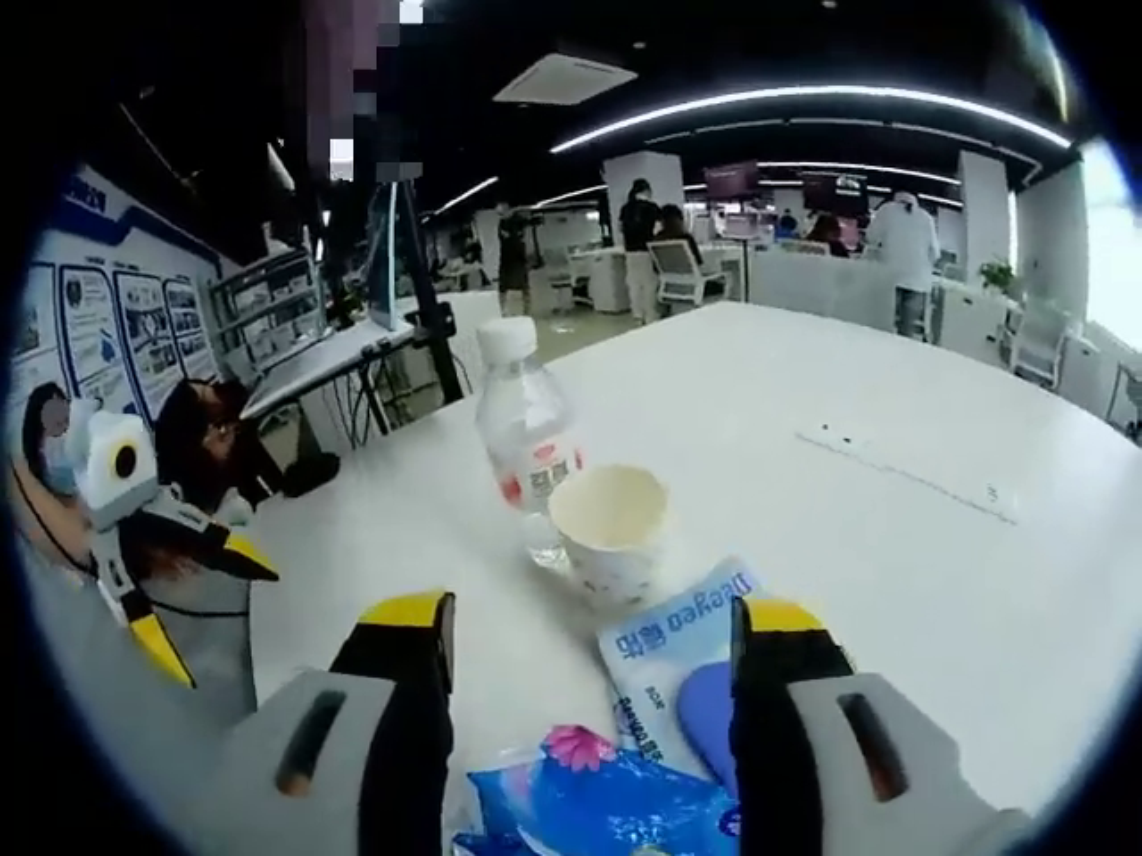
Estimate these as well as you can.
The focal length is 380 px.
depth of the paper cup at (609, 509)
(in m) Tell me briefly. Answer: Looking through the camera, the paper cup at (609, 509) is about 0.214 m away.
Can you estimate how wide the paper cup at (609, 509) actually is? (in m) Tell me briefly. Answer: The breadth of the paper cup at (609, 509) is about 0.052 m.
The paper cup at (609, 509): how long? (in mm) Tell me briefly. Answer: The true length of the paper cup at (609, 509), not its pixel size, is 87 mm.
